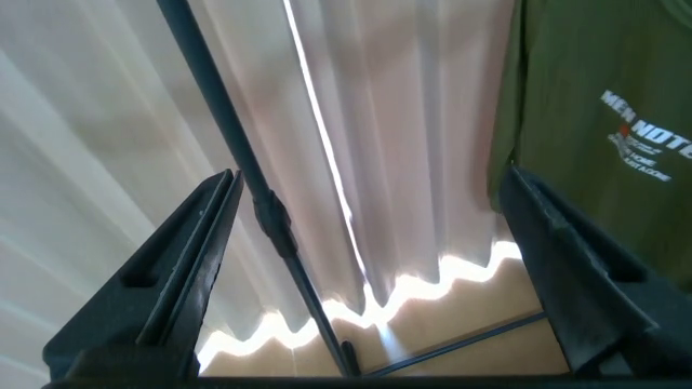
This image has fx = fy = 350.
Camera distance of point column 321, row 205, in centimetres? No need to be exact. 75 centimetres
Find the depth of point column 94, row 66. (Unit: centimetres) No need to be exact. 46 centimetres
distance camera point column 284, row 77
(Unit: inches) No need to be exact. 22 inches
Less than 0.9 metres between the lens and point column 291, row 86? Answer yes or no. Yes
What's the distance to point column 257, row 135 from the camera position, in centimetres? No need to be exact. 60 centimetres
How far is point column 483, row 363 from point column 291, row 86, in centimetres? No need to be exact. 89 centimetres
